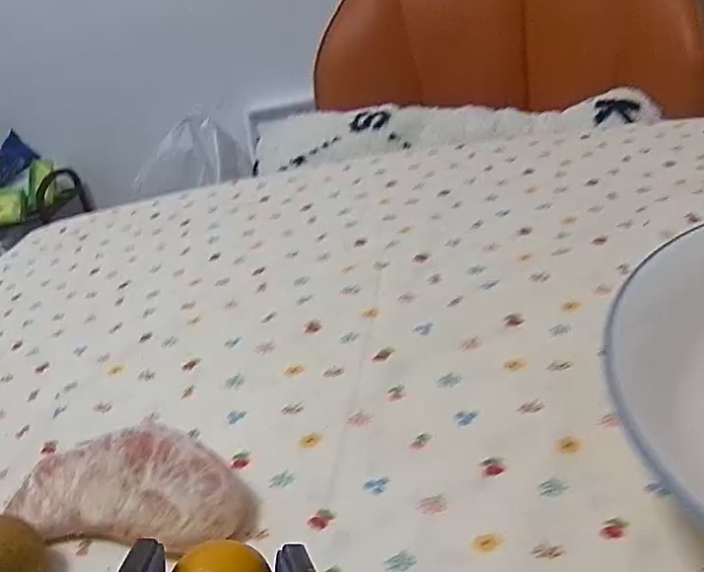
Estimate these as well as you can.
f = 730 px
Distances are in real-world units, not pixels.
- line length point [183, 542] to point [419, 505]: 73 mm
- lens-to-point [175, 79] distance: 1770 mm
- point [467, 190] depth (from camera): 437 mm
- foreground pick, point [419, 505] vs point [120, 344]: point [419, 505]
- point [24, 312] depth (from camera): 425 mm
